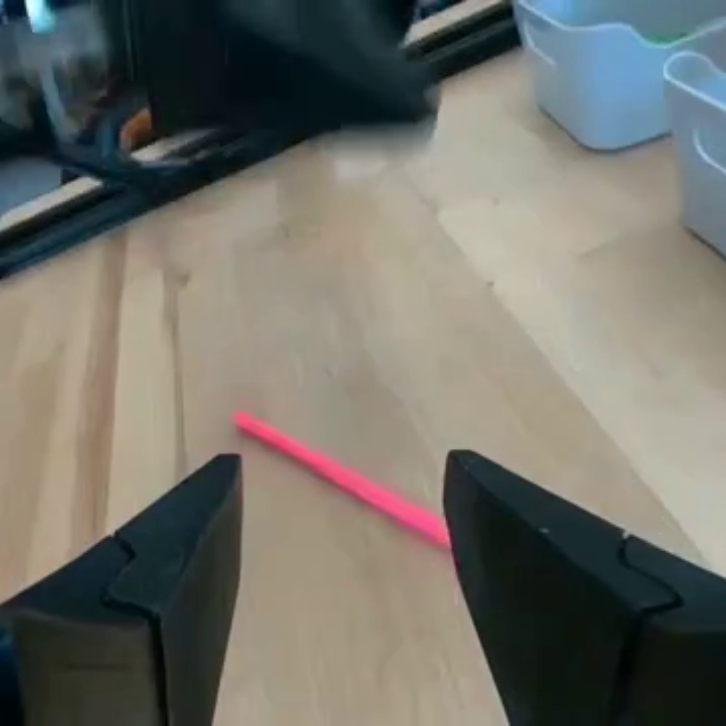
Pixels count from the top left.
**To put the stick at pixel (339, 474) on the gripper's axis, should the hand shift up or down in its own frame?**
Down.

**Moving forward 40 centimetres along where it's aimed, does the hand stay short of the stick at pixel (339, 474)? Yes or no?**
No.

